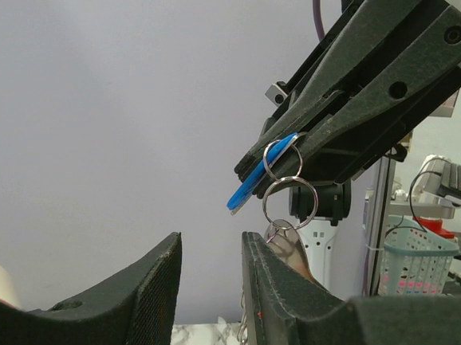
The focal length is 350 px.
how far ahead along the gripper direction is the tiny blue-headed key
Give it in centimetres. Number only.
1.8
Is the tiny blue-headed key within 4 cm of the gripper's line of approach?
yes
